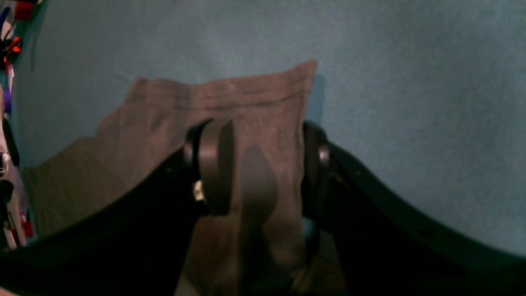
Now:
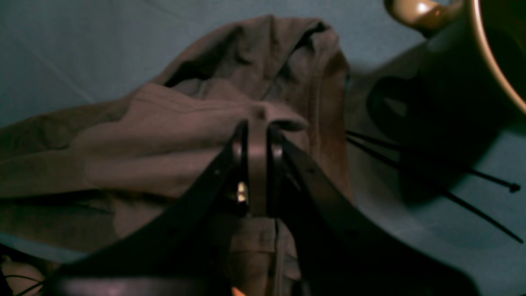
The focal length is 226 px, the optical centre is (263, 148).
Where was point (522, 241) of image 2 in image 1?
out of view
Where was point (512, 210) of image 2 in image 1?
out of view
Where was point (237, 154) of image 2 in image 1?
on the gripper
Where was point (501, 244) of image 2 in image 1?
out of view
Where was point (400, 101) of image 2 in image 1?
out of view
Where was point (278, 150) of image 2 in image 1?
on the gripper
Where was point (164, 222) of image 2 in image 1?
on the gripper
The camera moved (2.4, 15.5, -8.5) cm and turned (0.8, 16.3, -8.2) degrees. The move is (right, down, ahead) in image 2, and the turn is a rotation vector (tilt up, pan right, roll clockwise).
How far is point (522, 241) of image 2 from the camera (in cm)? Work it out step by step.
In image 1: out of view, so can't triangulate
Depth ≈ 15.1 cm
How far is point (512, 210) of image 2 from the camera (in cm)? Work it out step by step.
In image 1: out of view, so can't triangulate
Depth ≈ 15.2 cm
